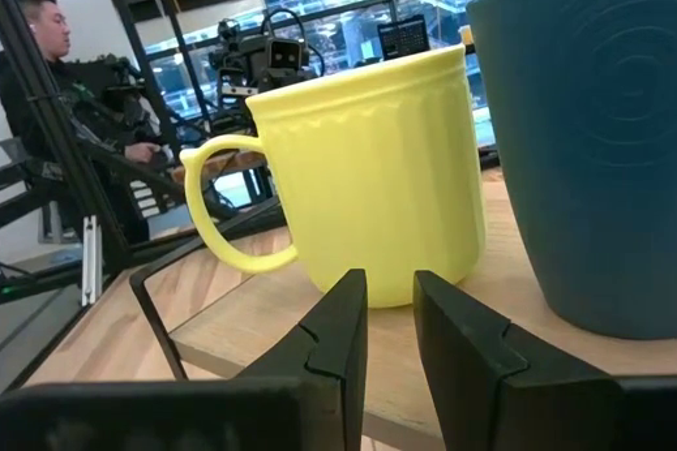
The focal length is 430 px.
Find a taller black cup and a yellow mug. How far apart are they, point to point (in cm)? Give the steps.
Taller black cup: pixel (629, 65), depth ≈ 8.9 cm
Yellow mug: pixel (365, 142), depth ≈ 13.5 cm
Difference in the image plane ≈ 5.6 cm
Depth difference = 13.5 − 8.9 = 4.6 cm
Straight-line distance = √(difference in the image plane² + depth difference²) = √(5.6² + 4.6²) = 7.2 cm
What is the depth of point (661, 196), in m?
0.101
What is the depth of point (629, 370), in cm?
11.5
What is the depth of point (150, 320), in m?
0.190
